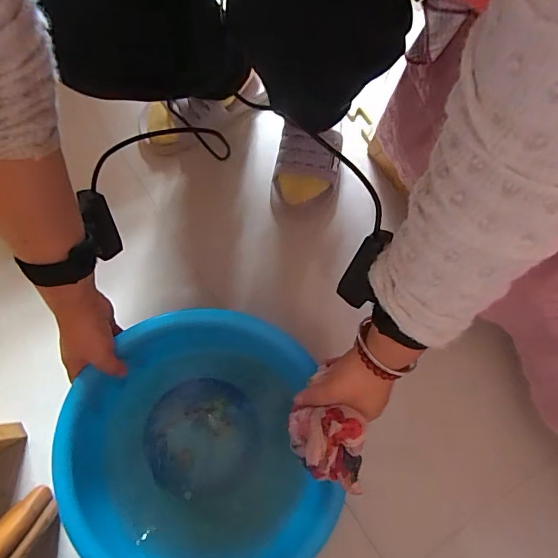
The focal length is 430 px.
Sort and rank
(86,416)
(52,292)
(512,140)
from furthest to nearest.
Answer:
(86,416), (52,292), (512,140)

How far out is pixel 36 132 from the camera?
30.2cm

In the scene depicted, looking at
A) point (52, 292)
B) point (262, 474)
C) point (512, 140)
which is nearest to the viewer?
point (512, 140)

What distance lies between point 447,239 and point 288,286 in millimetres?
433

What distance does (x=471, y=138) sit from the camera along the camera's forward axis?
0.250m

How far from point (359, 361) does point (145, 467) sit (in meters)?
0.305

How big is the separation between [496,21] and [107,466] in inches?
20.92

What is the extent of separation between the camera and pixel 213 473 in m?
0.532

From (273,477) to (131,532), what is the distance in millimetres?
180

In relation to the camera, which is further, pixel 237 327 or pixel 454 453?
pixel 454 453

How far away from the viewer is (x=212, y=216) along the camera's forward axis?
70.5 cm

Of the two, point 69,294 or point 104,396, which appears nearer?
point 69,294

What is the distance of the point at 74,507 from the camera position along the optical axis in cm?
44.9

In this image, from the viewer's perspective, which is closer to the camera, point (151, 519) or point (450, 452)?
point (151, 519)

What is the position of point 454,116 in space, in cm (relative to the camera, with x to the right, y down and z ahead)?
(10.1, -9.3, 26.3)

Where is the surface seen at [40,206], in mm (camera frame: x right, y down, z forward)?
(-202, -61, 357)

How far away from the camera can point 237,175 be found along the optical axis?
2.355ft

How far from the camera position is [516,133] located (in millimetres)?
230

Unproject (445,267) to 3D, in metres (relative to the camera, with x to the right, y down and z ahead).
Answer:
(0.111, -0.007, 0.297)

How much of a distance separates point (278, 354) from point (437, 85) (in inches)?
14.26

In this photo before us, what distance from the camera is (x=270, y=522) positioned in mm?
510

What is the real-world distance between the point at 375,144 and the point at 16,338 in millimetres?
643

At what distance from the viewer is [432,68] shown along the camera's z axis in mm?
520
